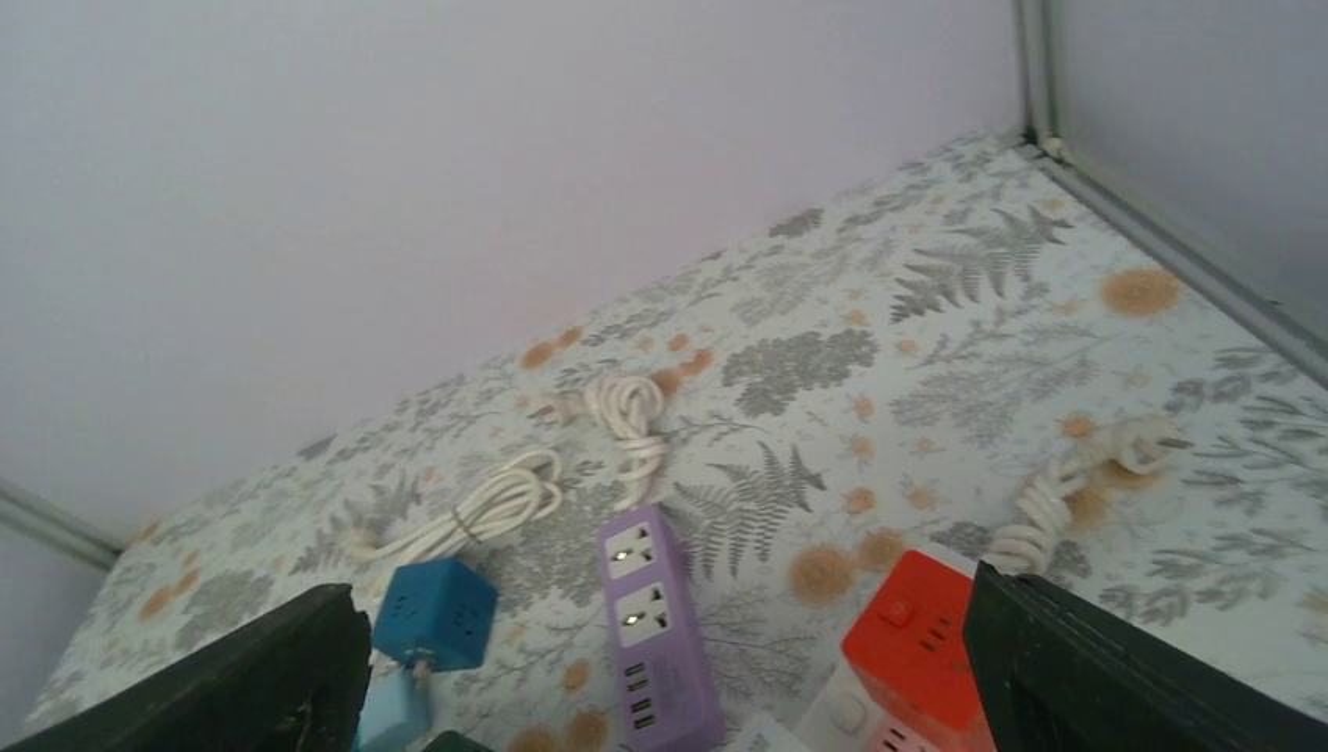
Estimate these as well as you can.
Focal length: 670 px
Question: Test: the blue cube socket at pixel x=440, y=602 width greater than 4in? True or false?
Answer: false

Question: which one closer to camera, the blue cube socket at pixel x=440, y=602 or the red cube socket at pixel x=905, y=654?
Answer: the red cube socket

Question: What's the length of the vector from the red cube socket at pixel x=905, y=654 to the blue cube socket at pixel x=440, y=602? Measure in inches. A rough figure will do.
Answer: 12in

